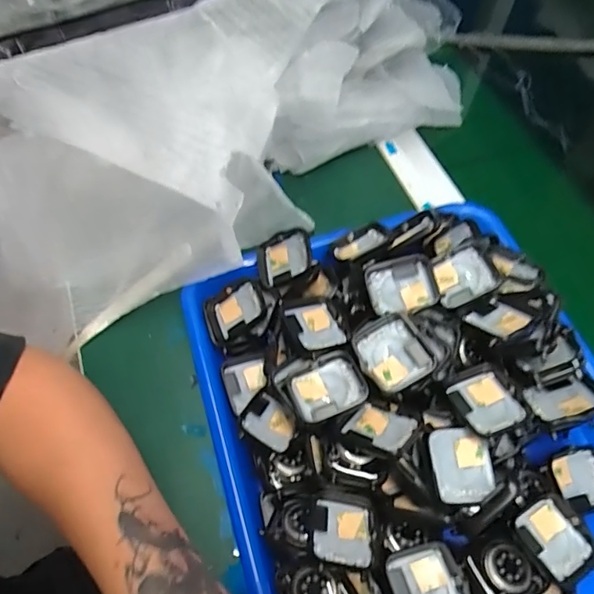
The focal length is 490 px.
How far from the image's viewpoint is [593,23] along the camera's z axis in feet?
2.265

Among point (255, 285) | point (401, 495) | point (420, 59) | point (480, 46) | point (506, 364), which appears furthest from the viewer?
point (480, 46)

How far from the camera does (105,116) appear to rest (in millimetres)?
303

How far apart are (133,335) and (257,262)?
0.110 meters

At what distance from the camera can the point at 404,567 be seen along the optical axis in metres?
0.254

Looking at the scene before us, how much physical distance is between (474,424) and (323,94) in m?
0.243

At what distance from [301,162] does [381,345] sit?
0.215 metres

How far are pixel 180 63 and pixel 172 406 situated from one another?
0.229 metres

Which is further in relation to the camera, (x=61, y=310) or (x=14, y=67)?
(x=61, y=310)

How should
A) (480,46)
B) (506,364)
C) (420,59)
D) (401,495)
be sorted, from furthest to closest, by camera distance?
1. (480,46)
2. (420,59)
3. (506,364)
4. (401,495)

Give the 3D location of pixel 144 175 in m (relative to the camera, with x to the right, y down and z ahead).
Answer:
(-0.094, -0.074, 0.303)

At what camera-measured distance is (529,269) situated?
351mm

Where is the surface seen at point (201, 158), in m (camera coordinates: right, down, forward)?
(-0.059, -0.084, 0.306)

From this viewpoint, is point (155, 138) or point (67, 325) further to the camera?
point (67, 325)

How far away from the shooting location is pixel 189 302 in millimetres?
353

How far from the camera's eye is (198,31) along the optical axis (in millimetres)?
337

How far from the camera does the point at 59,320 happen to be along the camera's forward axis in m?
0.406

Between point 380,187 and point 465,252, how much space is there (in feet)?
0.561

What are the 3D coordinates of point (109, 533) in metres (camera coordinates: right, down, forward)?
(-0.091, 0.114, 0.220)

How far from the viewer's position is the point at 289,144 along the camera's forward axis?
43.3 cm

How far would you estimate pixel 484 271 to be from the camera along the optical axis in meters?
0.340

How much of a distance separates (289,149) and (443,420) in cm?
26.6

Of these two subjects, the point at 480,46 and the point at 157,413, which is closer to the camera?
the point at 157,413
